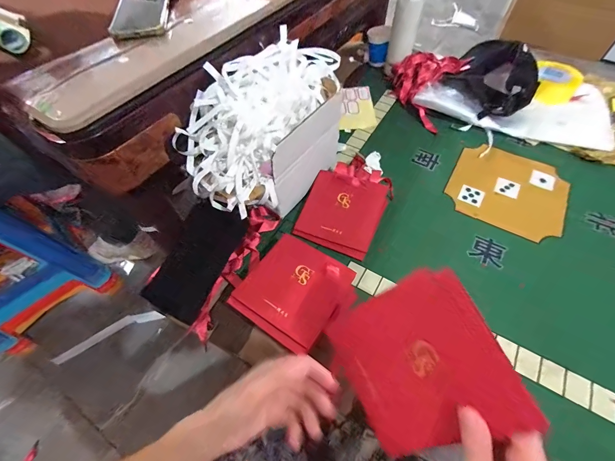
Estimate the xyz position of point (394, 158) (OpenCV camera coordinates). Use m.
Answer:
(0.195, -0.160, 0.647)

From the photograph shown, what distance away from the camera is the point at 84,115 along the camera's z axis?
1.138 feet

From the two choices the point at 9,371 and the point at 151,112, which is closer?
the point at 151,112

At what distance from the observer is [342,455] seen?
49.4 centimetres

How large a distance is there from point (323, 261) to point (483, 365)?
26.9cm

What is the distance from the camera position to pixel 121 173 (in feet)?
1.359

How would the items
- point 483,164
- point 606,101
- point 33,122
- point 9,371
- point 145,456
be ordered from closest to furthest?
point 145,456, point 33,122, point 483,164, point 606,101, point 9,371

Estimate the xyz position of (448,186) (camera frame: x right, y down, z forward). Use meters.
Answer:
(0.292, -0.090, 0.600)

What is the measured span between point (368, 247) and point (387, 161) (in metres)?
0.226

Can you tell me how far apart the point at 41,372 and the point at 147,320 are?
331 mm

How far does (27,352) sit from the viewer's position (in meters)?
0.899

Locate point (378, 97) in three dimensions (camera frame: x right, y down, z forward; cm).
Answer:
(18.6, -34.7, 75.7)

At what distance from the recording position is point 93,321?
39.53 inches

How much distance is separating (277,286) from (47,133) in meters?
0.352

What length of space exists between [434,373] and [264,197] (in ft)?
1.106

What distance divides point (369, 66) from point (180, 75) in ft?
2.039

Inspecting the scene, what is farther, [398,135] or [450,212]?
[398,135]

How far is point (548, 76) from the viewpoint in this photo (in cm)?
73.2

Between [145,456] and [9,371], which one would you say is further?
[9,371]

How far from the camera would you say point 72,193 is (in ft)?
2.597

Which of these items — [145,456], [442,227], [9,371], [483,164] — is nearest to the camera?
[145,456]

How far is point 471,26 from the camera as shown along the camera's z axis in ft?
6.174

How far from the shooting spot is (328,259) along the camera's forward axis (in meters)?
0.484
